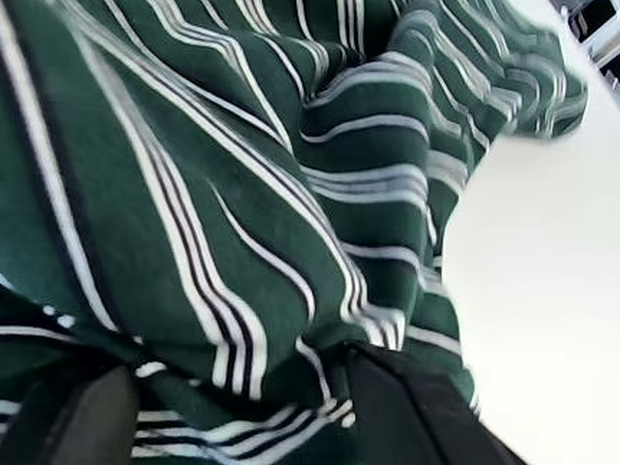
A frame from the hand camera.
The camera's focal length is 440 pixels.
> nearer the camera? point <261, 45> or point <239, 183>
Weighing point <261, 45> against point <239, 183> for camera distance, the nearer is point <239, 183>.
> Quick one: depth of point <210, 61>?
From where the picture was taken, point <210, 61> is about 0.128 m away.
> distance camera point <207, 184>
The camera's distance to point <207, 184> comes out to 0.088 m.
